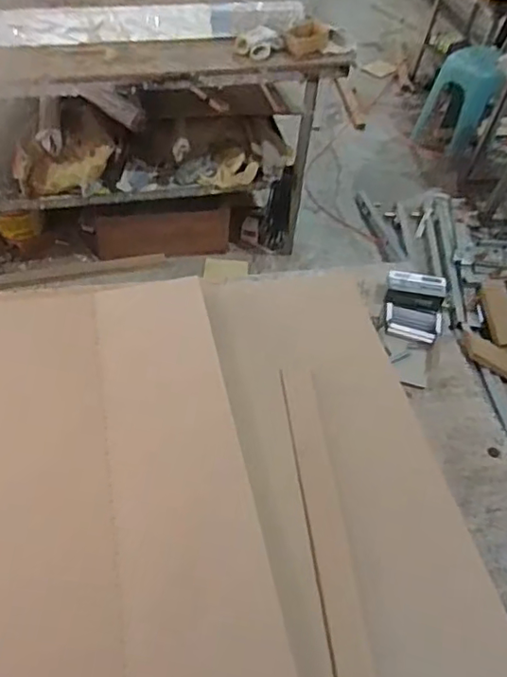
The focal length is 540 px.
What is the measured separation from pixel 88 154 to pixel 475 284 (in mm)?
1764

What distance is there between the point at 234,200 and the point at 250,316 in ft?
5.141

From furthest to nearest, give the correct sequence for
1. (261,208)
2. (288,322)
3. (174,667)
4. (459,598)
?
(261,208)
(288,322)
(459,598)
(174,667)

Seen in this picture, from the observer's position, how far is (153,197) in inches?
96.35

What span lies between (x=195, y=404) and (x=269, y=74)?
167.5cm

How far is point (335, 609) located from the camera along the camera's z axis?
0.692 metres

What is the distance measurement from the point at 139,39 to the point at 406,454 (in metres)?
1.996

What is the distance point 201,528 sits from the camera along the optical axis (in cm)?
70.6

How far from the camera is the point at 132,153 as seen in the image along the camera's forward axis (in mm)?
2487

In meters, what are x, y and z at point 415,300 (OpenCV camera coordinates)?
(0.353, -0.070, 1.309)

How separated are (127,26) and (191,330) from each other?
1.714m

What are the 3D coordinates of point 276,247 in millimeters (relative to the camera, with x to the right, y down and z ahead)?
(87, -403, 2729)

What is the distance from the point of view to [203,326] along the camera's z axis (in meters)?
0.995

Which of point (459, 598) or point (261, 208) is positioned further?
point (261, 208)

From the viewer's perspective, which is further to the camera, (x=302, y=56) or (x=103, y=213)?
(x=103, y=213)

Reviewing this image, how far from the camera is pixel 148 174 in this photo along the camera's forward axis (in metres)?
2.418

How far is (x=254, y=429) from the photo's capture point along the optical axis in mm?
880

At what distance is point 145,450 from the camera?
80.7 centimetres

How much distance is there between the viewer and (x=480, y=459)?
1.022 m

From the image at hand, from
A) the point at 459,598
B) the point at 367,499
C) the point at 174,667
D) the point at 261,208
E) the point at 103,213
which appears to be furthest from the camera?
the point at 261,208

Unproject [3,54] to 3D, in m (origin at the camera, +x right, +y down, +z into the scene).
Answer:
(-0.904, -0.984, 2.029)

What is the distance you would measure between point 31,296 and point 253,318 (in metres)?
0.471

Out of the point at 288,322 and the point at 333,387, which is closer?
the point at 333,387
